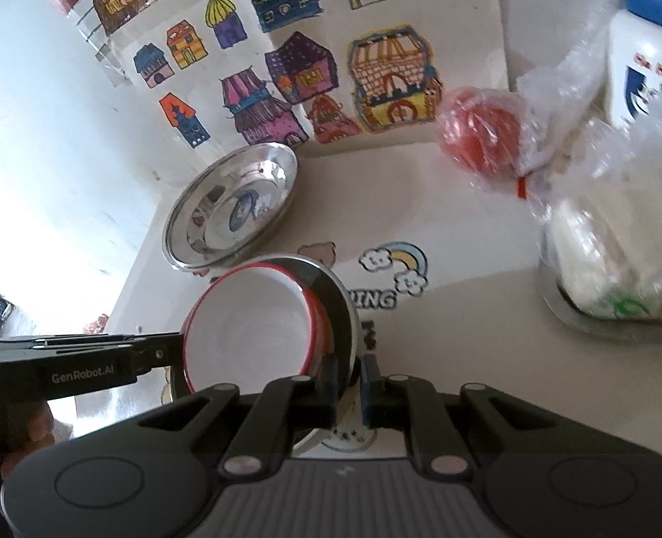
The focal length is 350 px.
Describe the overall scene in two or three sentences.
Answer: A black gripper is at a white surface printed with small cartoon pictures, with a red-rimmed white bowl and a larger metal bowl between its jaws. A shiny metal dish sits behind them, and items in clear plastic bags are on the right. Colorful drawings of houses cover the sheet at the back.
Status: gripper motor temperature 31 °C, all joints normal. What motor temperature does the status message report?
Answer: 31 °C
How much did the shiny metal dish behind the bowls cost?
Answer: I can't tell its price from a photo.
What's the distance from my viewpoint to pixel (326,304)?
Answer: ~7.2 in
Need the farther of pixel (519,275) and the metal tray at pixel (595,327) from the camera.
Answer: pixel (519,275)
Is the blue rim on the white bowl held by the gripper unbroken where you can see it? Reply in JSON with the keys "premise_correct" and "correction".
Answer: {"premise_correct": false, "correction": "The rim of the white bowl is red, not blue."}
